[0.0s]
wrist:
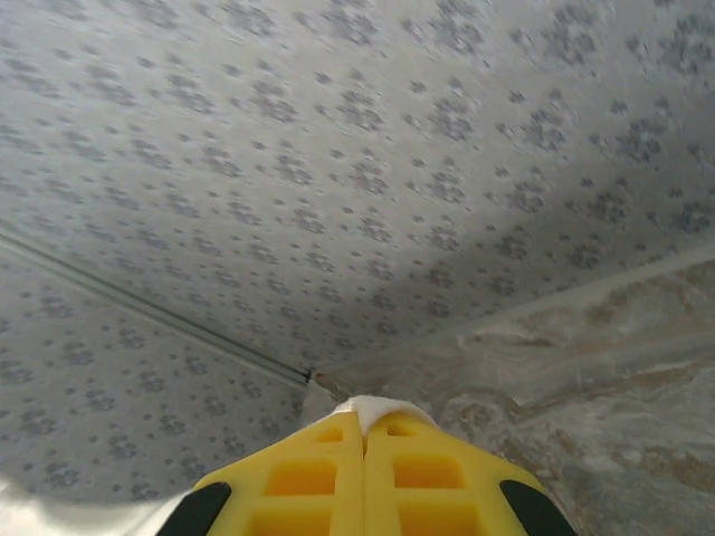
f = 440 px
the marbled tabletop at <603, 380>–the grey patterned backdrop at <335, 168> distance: 378 millimeters
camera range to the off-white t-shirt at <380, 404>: 91 millimeters
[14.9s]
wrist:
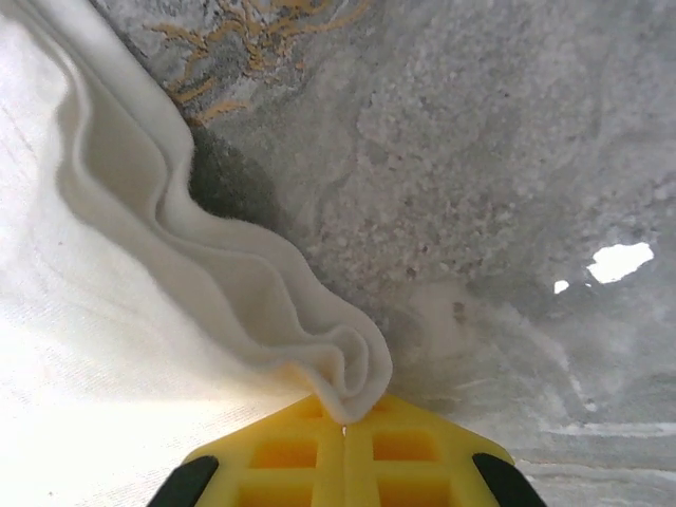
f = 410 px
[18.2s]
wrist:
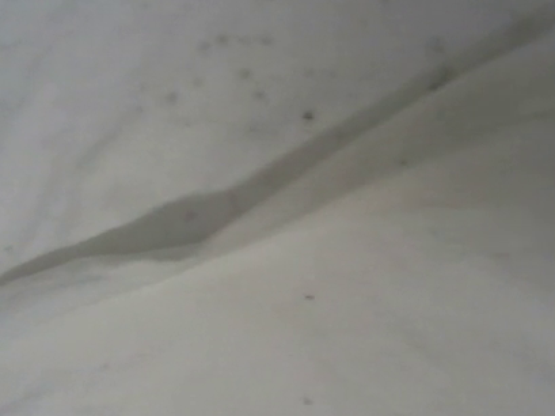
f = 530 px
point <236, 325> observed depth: 180 millimeters
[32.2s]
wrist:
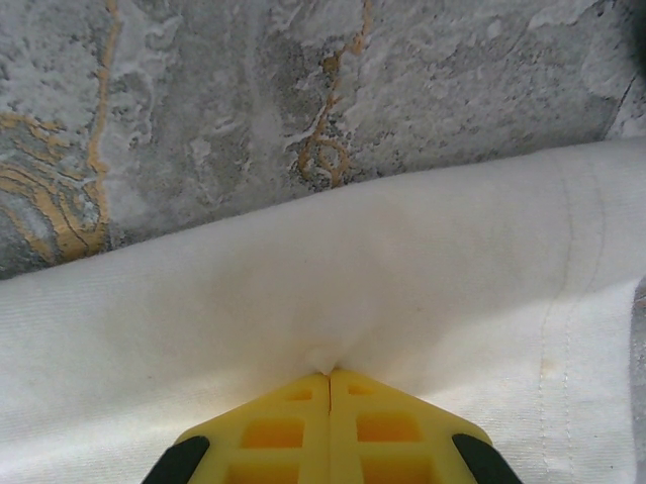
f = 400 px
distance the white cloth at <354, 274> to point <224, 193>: 29 millimeters
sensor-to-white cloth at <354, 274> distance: 77 millimeters
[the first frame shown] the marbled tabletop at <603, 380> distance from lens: 478 millimeters
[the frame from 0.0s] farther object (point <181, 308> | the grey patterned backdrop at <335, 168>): point <181, 308>
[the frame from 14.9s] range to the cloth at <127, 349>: 90 millimeters
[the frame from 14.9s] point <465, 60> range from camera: 66 millimeters
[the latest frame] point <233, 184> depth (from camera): 74 millimeters
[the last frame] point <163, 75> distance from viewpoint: 65 millimeters
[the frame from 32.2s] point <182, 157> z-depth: 71 millimeters
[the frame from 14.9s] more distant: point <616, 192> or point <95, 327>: point <95, 327>
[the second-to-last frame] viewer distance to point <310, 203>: 161 millimeters
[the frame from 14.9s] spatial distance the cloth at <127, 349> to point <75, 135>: 45 millimeters
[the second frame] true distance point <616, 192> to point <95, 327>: 106 millimeters
